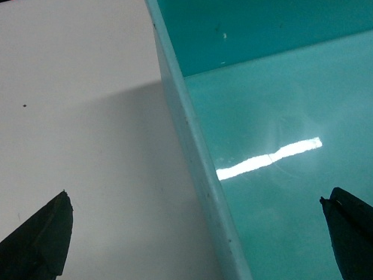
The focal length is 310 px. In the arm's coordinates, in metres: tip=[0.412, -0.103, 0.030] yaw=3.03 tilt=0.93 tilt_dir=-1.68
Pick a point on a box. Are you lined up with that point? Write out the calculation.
Box: pixel (287, 98)
Spot straight below the gripper: (200, 205)
Offset right in the picture ≈ 0.072 m
Offset up in the picture ≈ 0.088 m
Picture right, in the arm's axes = (cos(yaw), sin(yaw)) = (cos(3.03), sin(3.03)) = (-0.994, 0.111)
Picture up, in the arm's axes = (-sin(yaw), cos(yaw)) = (-0.111, -0.994)
Move = offset right · picture right + offset up · picture up = 0.072 · (-0.994, 0.111) + 0.088 · (-0.111, -0.994) = (-0.081, -0.079) m
New position = tip + move = (0.412, -0.103) + (-0.081, -0.079) = (0.331, -0.182) m
Length of the move = √((-0.081)² + (-0.079)²) = 0.113 m
Lined up (within 0.02 m)? 0.113 ≥ 0.02, so no
